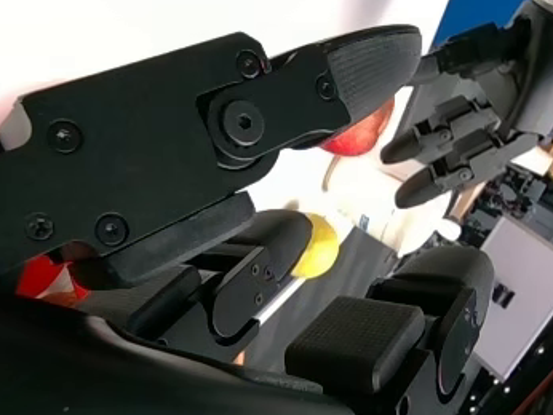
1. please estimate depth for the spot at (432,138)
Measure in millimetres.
464 millimetres
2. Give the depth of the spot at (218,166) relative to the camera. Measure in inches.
3.4 inches
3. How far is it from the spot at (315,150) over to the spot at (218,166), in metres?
0.468 metres
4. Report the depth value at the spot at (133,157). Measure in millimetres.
79 millimetres
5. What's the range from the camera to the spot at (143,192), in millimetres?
80 millimetres
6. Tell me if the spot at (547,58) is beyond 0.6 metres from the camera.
no
